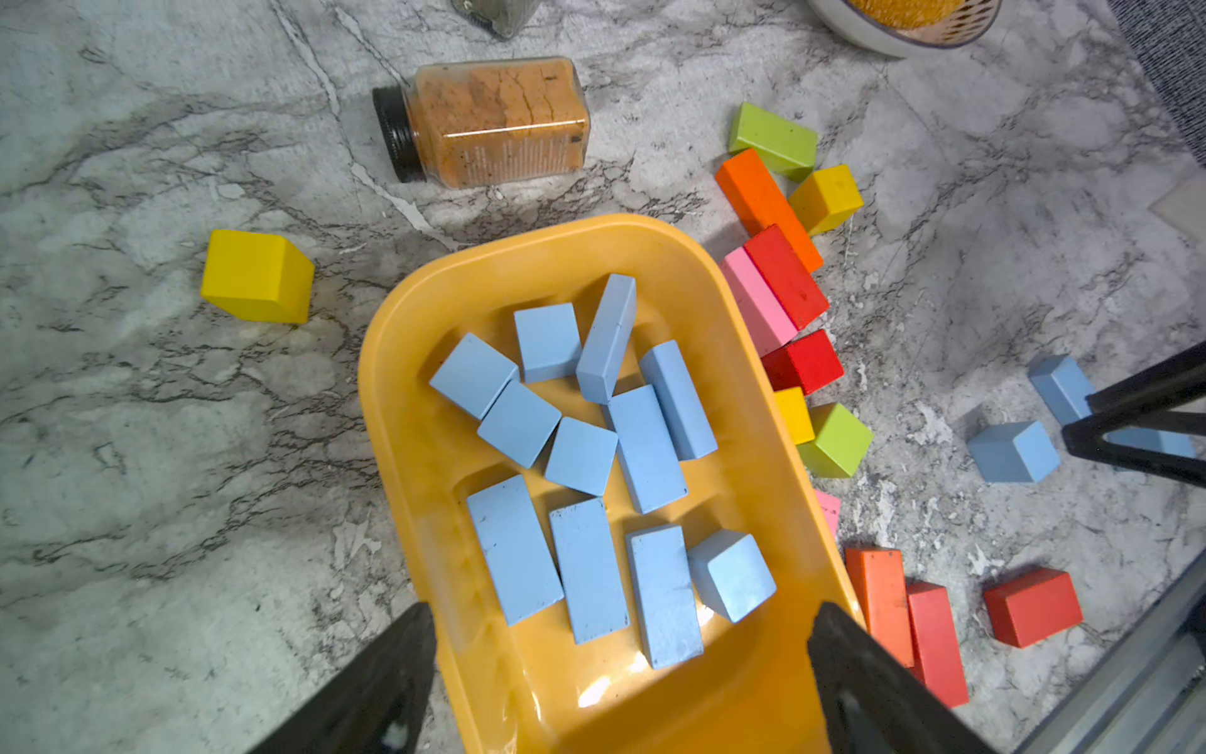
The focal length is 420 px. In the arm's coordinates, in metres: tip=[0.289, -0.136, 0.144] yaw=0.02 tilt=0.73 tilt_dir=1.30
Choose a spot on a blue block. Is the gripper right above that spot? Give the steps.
Blue block: at (509, 532)
Spot straight below the gripper: (558, 551)
Offset right in the picture ≈ -0.024 m
Offset up in the picture ≈ 0.008 m
Picture right, in the arm's axes = (cos(yaw), sin(yaw)) = (cos(0.02), sin(0.02)) = (1.000, 0.020)
Picture up, in the arm's axes = (-sin(yaw), cos(yaw)) = (-0.020, 1.000)
Move = offset right × picture right + offset up × picture up = -0.024 × (1.000, 0.020) + 0.008 × (-0.020, 1.000) = (-0.024, 0.008) m
Target = tip + move = (0.289, -0.136) + (-0.024, 0.008) = (0.265, -0.128) m
Length of the move = √((-0.024)² + 0.008²) = 0.025 m
Lined up (within 0.02 m)? 0.025 ≥ 0.02, so no
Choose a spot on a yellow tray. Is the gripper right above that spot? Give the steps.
Yellow tray: at (537, 692)
Spot straight below the gripper: (558, 551)
Offset right in the picture ≈ -0.006 m
Offset up in the picture ≈ -0.063 m
Picture right, in the arm's axes = (cos(yaw), sin(yaw)) = (cos(0.02), sin(0.02)) = (1.000, 0.020)
Picture up, in the arm's axes = (-sin(yaw), cos(yaw)) = (-0.020, 1.000)
Move = offset right × picture right + offset up × picture up = -0.006 × (1.000, 0.020) + (-0.063) × (-0.020, 1.000) = (-0.005, -0.063) m
Target = tip + move = (0.289, -0.136) + (-0.005, -0.063) = (0.284, -0.199) m
Length of the move = √((-0.005)² + (-0.063)²) = 0.063 m
Lined up (within 0.02 m)? 0.063 ≥ 0.02, so no
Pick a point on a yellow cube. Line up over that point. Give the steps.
Yellow cube: at (257, 281)
Spot straight below the gripper: (558, 551)
Offset right in the picture ≈ -0.137 m
Offset up in the picture ≈ 0.112 m
Picture right, in the arm's axes = (cos(yaw), sin(yaw)) = (cos(0.02), sin(0.02)) = (1.000, 0.020)
Picture up, in the arm's axes = (-sin(yaw), cos(yaw)) = (-0.020, 1.000)
Move = offset right × picture right + offset up × picture up = -0.137 × (1.000, 0.020) + 0.112 × (-0.020, 1.000) = (-0.139, 0.109) m
Target = tip + move = (0.289, -0.136) + (-0.139, 0.109) = (0.150, -0.027) m
Length of the move = √((-0.139)² + 0.109²) = 0.177 m
Lined up before the move (within 0.02 m)? 0.177 ≥ 0.02, so no
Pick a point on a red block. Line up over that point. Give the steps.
Red block: at (1032, 606)
Spot straight below the gripper: (558, 551)
Offset right in the picture ≈ 0.298 m
Offset up in the picture ≈ -0.042 m
Picture right, in the arm's axes = (cos(yaw), sin(yaw)) = (cos(0.02), sin(0.02)) = (1.000, 0.020)
Picture up, in the arm's axes = (-sin(yaw), cos(yaw)) = (-0.020, 1.000)
Move = offset right × picture right + offset up × picture up = 0.298 × (1.000, 0.020) + (-0.042) × (-0.020, 1.000) = (0.299, -0.036) m
Target = tip + move = (0.289, -0.136) + (0.299, -0.036) = (0.588, -0.172) m
Length of the move = √(0.299² + (-0.036)²) = 0.301 m
Lined up before the move (within 0.02 m)? 0.301 ≥ 0.02, so no
